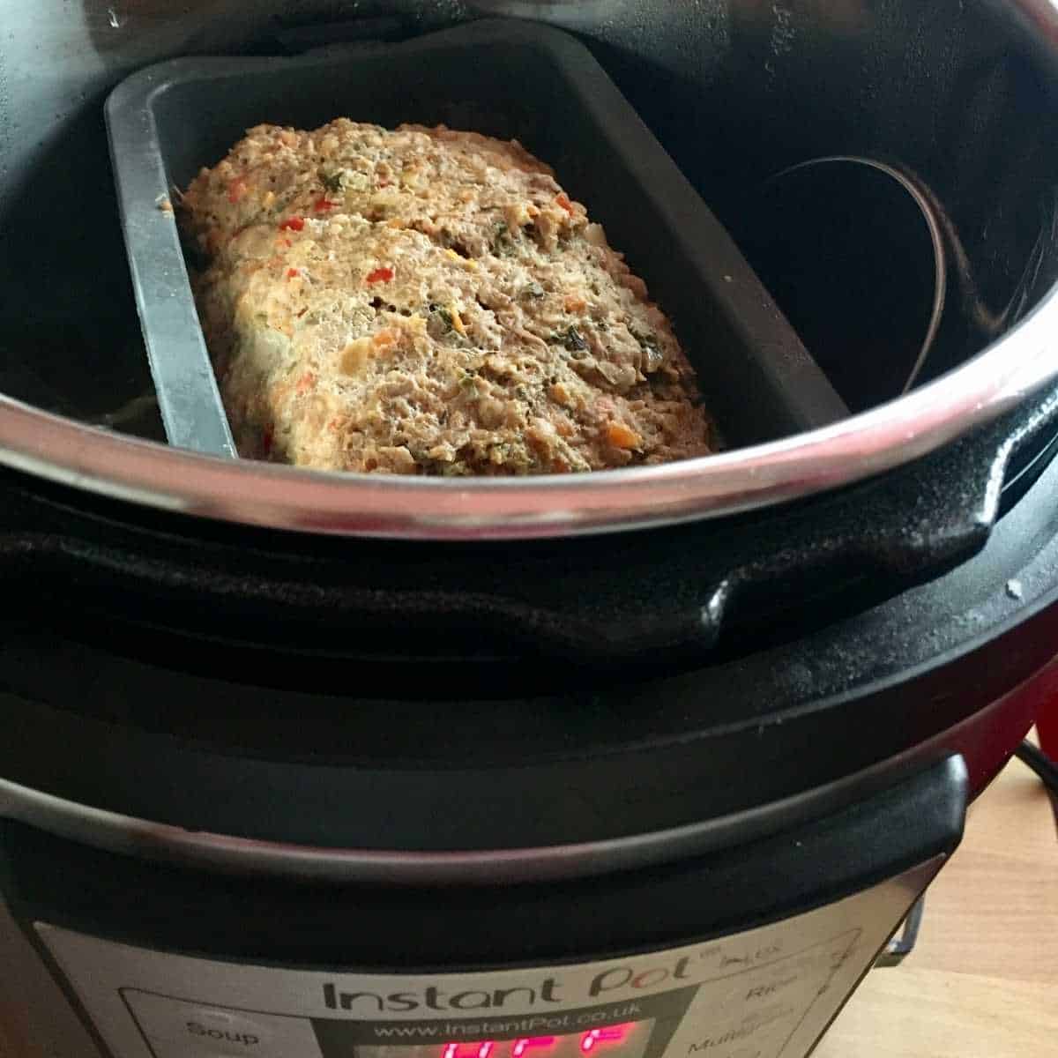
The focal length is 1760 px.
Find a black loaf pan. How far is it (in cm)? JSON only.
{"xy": [460, 99], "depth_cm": 35.9}
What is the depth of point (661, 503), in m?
0.21
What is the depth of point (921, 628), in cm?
23.1
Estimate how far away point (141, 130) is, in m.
0.32
